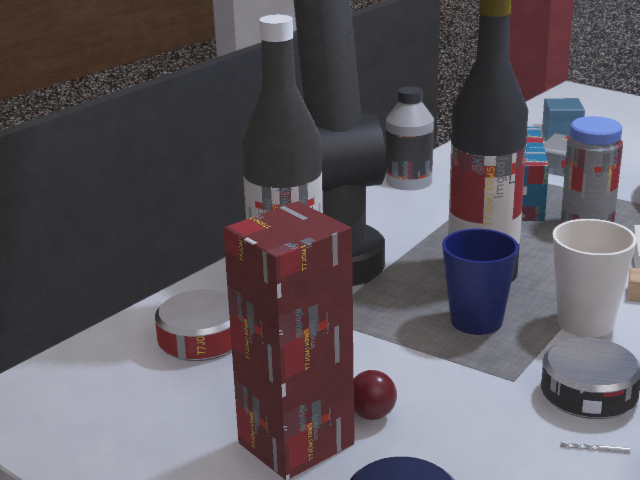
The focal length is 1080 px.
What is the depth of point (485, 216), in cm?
110.0
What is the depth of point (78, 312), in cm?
141.6
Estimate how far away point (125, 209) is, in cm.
143.1
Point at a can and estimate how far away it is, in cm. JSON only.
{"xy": [194, 325], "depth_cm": 101.6}
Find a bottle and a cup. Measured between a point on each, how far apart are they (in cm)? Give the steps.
Bottle: pixel (489, 135), depth ≈ 106.0 cm
Cup: pixel (478, 280), depth ≈ 101.8 cm
Difference across the image ≈ 14.2 cm
Depth difference = 106.0 − 101.8 = 4.2 cm
Distance = √(difference across the image² + depth difference²) = √(14.2² + 4.2²) = 14.8 cm
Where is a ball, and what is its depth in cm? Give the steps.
Position in the image: (374, 394)
Edge pixels: (375, 370), (375, 419)
Size in the image = 419 − 370 = 49 px
Physical size ≈ 4.1 cm
Depth = focal length × physical size / size in the image = 1080 × 4.1 / 49 = 90.4 cm
